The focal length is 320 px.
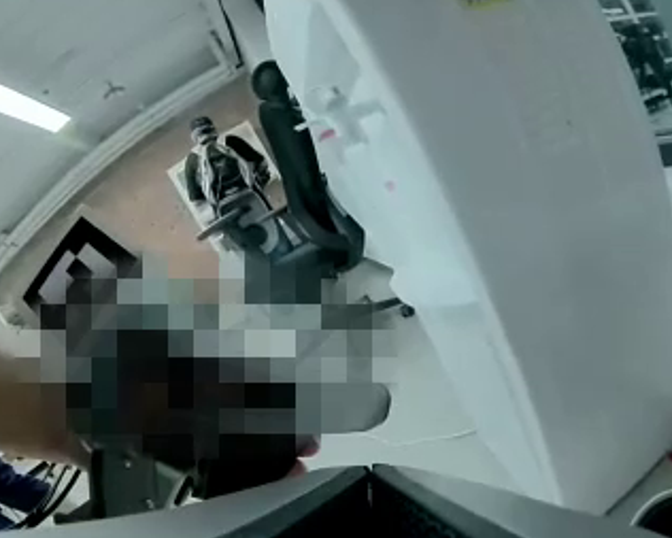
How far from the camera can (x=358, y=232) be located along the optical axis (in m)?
1.378

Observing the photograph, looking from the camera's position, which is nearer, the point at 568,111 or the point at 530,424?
the point at 568,111

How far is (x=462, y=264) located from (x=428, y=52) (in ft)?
0.552

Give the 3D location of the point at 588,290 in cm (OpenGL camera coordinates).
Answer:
(23.9, -1.4, -25.5)

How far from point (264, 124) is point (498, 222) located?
1.111 m

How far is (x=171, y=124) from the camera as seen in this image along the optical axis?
351.5 centimetres

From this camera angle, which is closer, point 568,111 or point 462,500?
point 462,500

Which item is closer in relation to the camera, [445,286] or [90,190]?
[445,286]

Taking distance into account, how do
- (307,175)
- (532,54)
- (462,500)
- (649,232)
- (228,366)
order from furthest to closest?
(307,175) > (649,232) > (532,54) > (228,366) > (462,500)

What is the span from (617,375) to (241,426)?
0.394m

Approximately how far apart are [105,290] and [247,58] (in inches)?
146.51

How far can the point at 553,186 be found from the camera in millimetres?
239

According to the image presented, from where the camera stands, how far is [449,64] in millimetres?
219

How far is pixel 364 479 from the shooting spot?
8.9 centimetres

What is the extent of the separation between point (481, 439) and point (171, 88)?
4152mm

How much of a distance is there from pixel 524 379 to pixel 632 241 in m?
0.190

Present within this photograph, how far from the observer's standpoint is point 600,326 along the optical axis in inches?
10.33

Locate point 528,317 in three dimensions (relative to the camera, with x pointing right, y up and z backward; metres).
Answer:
(0.167, -0.039, -0.249)

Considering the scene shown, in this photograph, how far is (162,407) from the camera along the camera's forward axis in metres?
0.122

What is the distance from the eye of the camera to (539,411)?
26.2cm

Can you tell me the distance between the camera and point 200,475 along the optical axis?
13.3cm

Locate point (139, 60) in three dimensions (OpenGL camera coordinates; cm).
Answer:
(-191.7, 205.4, -271.4)

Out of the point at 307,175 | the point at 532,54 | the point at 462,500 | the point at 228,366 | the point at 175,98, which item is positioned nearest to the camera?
the point at 462,500
